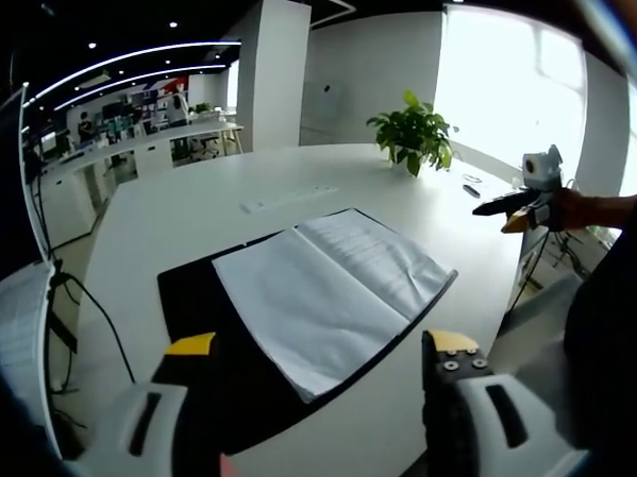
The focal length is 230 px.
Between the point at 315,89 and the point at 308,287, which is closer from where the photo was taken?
the point at 308,287

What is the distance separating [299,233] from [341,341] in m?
0.245

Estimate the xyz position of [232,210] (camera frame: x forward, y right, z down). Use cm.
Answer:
(53.2, -21.6, -6.9)

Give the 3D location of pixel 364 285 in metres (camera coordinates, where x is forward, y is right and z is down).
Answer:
(0.347, 0.073, 0.075)

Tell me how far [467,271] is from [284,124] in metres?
2.946

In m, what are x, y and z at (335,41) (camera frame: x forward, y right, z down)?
(2.431, 0.251, -2.998)

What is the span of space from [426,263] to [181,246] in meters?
0.492

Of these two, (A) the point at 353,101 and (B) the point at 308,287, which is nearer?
(B) the point at 308,287

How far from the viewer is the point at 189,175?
74.1 centimetres

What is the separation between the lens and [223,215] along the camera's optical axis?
514mm

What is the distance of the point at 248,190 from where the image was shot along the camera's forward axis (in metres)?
0.638

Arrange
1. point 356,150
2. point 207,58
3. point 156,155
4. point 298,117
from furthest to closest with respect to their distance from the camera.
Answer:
1. point 207,58
2. point 298,117
3. point 156,155
4. point 356,150

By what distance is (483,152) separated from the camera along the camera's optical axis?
1736mm

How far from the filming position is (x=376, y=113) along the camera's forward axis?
249.5cm

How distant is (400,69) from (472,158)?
139.0 centimetres

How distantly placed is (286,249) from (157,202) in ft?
1.554

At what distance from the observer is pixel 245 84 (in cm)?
228.8

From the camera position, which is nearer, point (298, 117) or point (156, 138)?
point (156, 138)

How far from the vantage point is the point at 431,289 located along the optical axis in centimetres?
34.1

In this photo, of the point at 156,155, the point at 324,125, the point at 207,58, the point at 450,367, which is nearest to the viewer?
the point at 450,367

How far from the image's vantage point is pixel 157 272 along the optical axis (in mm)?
333

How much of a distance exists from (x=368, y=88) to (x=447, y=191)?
241.1 cm

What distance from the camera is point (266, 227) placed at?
0.480 m
